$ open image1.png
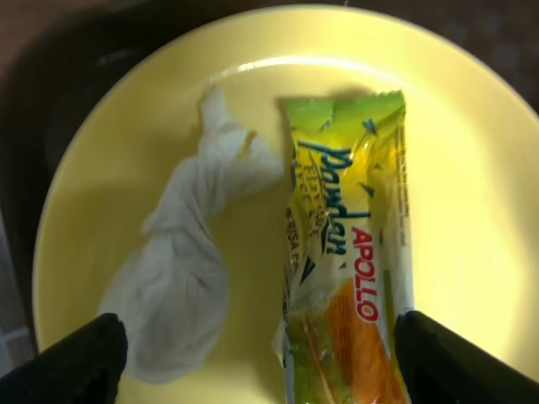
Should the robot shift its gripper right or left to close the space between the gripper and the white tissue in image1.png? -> left
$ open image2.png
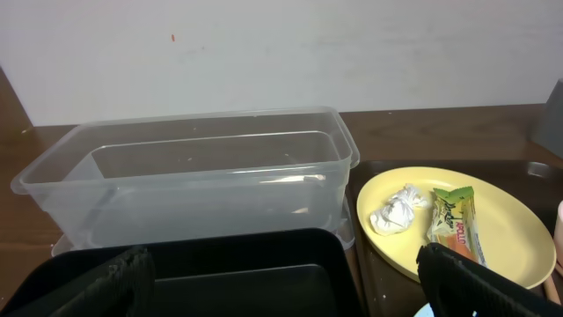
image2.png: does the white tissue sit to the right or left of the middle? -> right
